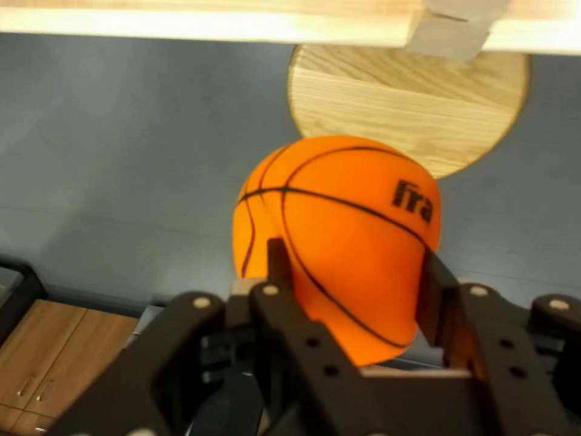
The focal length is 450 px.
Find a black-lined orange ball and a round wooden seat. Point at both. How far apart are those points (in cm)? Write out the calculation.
Black-lined orange ball: at (346, 243), depth: about 15.0 cm
Round wooden seat: at (395, 103), depth: about 66.9 cm
Offset in the image plane: about 24.6 cm
Depth offset = 66.9 - 15.0 = 51.9 cm
Distance = sqrt(offset in the image plane^2 + depth offset^2) = sqrt(24.6^2 + 51.9^2) = 57.4 cm
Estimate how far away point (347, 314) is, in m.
0.148
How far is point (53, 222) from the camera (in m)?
2.286
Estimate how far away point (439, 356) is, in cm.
219.7
